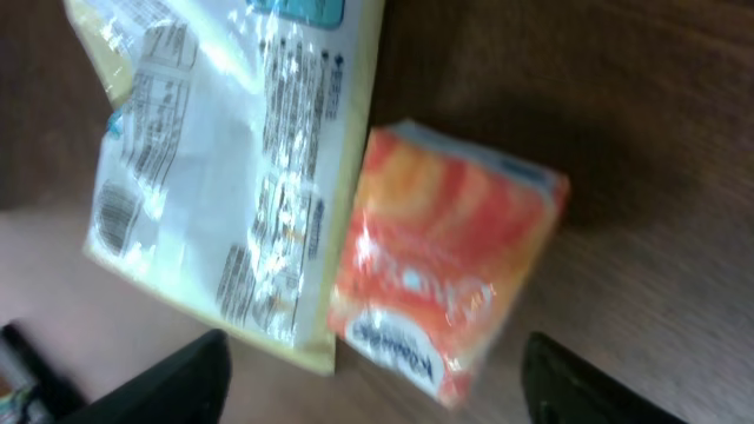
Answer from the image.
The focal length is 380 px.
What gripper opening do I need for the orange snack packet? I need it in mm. about 50 mm
